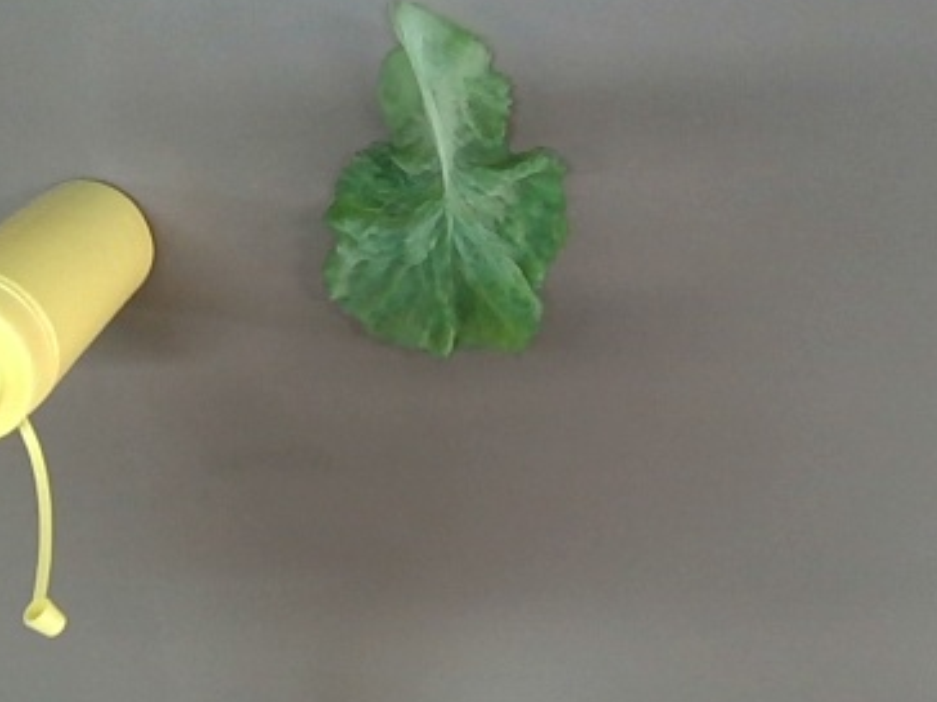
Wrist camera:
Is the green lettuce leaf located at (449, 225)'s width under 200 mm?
yes
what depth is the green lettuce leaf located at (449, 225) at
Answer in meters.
0.476 m
